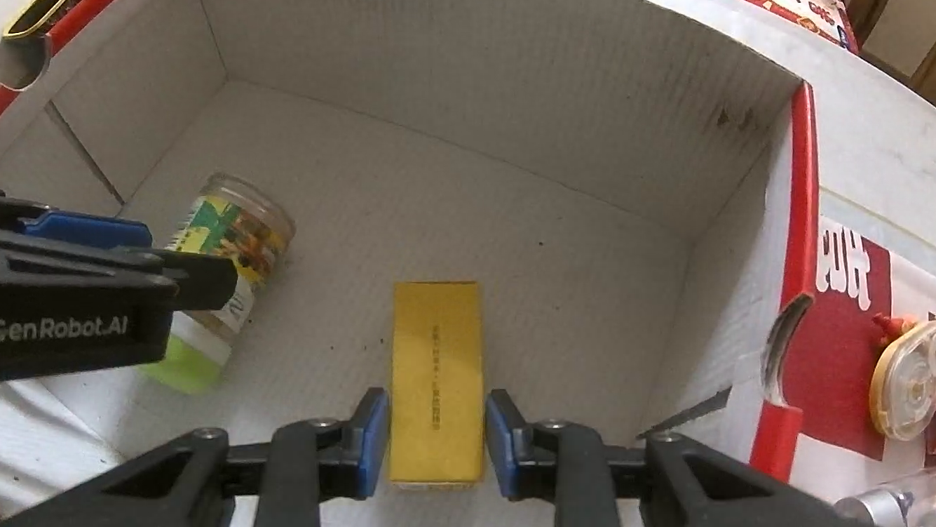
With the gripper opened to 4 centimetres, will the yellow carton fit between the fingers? Yes.
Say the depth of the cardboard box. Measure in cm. About 18.7 centimetres.
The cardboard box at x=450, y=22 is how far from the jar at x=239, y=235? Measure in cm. About 11.4 centimetres.
